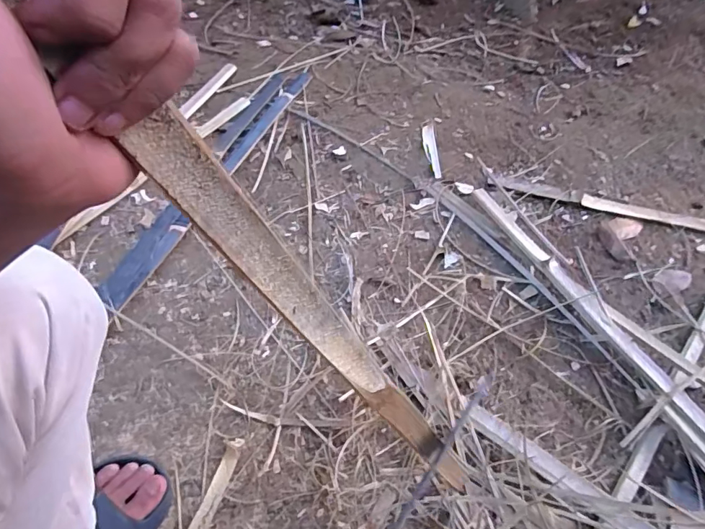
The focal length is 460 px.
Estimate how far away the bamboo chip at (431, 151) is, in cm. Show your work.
Opposite edges: (427, 123), (437, 179)
True span ≈ 12.1 cm
Apparent span = sqrt((437 - 427)^2 + (179 - 123)^2) = 57 px
Depth = focal length * true span / apparent span = 460 * 12.1 / 57 = 97.6 cm
